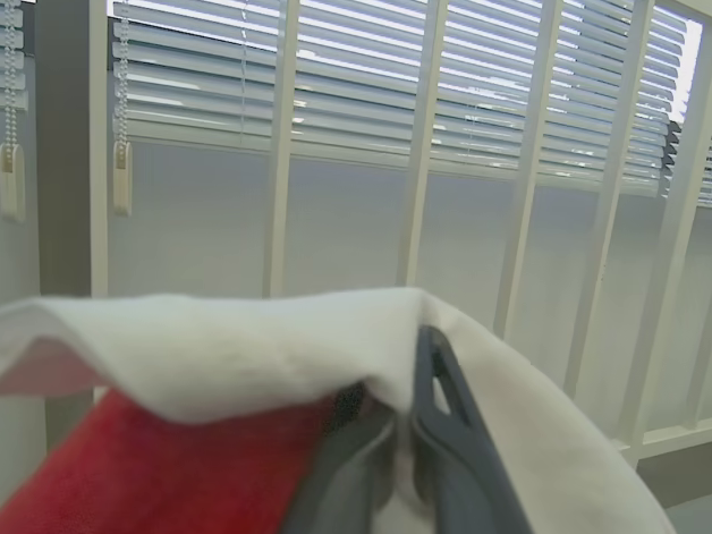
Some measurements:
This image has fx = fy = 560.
Prompt: Camera-to-spot at pixel (567, 32) range?
Response: 835 millimetres.

Prompt: So how far is the spot at pixel (687, 322) from the spot at pixel (64, 1)?
Response: 1238 millimetres.

Prompt: How far is the spot at pixel (567, 32) located from the spot at pixel (655, 429)?
Response: 854 millimetres.

